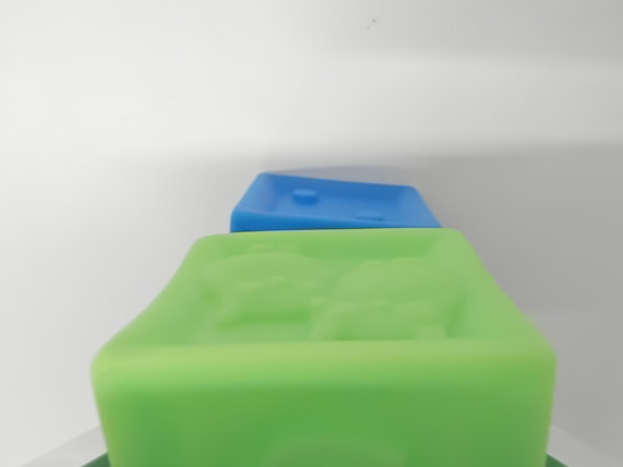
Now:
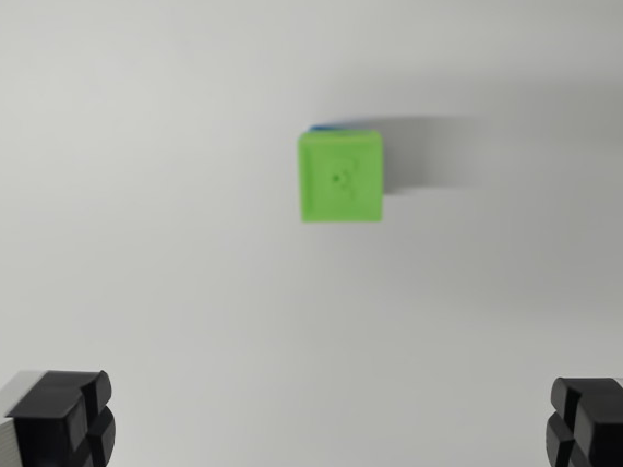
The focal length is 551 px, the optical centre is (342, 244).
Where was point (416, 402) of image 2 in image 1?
out of view
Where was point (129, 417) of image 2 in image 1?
out of view
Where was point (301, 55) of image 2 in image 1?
out of view
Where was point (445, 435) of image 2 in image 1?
out of view
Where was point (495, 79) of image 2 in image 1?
out of view
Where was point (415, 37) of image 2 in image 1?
out of view
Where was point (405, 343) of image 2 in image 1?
out of view
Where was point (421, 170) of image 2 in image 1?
[526, 276]
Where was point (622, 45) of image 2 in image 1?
out of view
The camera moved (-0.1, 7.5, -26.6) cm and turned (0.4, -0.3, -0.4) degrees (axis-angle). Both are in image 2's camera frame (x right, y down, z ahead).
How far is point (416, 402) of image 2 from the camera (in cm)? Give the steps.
Same point in image 1: out of view, so can't triangulate
Depth ~ 52.3 cm
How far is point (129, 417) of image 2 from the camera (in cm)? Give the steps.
Same point in image 1: out of view, so can't triangulate
Depth ~ 53.0 cm
